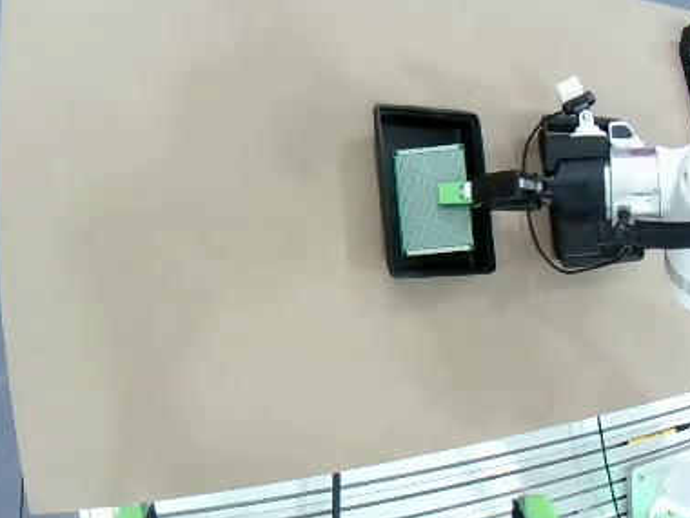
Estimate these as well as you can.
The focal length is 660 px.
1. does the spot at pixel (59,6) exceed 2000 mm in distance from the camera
no
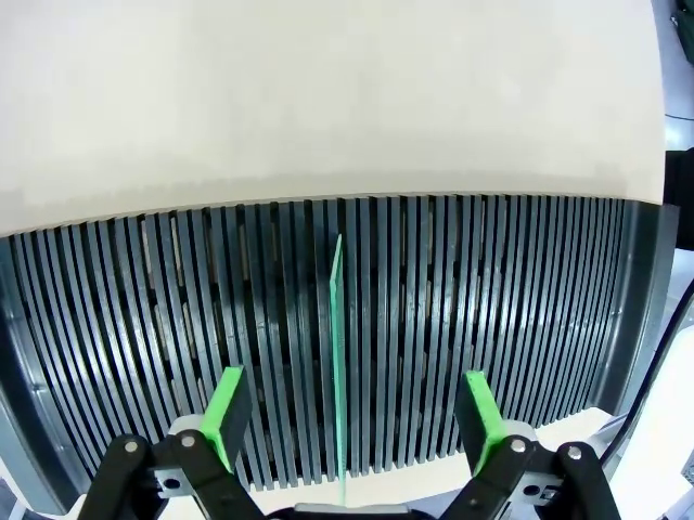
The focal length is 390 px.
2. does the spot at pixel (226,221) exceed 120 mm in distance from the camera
yes
